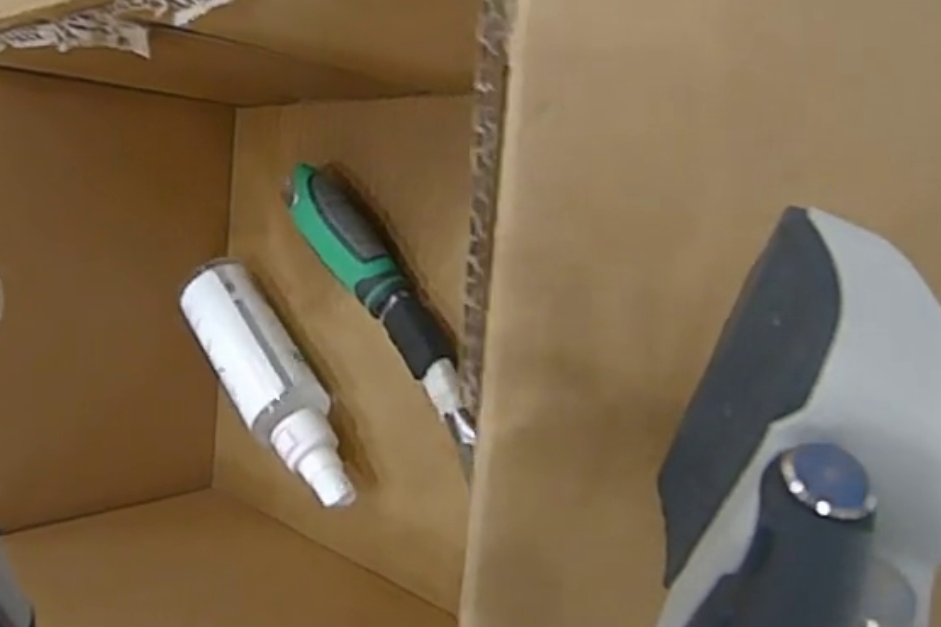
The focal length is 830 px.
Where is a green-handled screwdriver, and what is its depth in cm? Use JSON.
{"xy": [329, 217], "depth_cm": 36.7}
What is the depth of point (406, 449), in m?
0.374
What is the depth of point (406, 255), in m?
0.368
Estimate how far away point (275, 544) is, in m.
0.411
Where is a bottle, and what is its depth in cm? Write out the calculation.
Position in the image: (270, 385)
Edges: (198, 273), (348, 504)
Size in the image = sqrt((348 - 198)^2 + (504 - 273)^2) = 275 px
True size: about 13.1 cm
Depth = focal length * true size / size in the image = 830 * 13.1 / 275 = 39.5 cm
